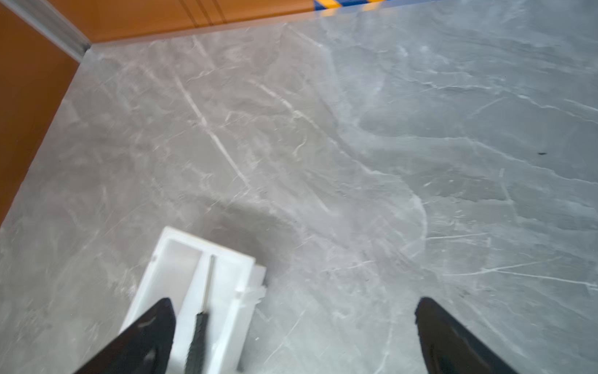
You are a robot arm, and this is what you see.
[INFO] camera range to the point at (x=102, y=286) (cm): 38
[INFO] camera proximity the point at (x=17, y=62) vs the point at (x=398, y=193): point at (x=398, y=193)
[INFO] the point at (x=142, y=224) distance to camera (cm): 40
